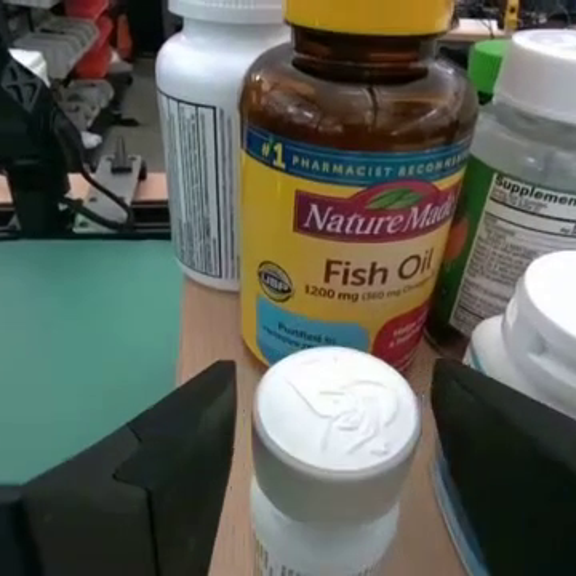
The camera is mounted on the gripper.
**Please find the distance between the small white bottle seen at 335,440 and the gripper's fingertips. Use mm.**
Approximately 20 mm.

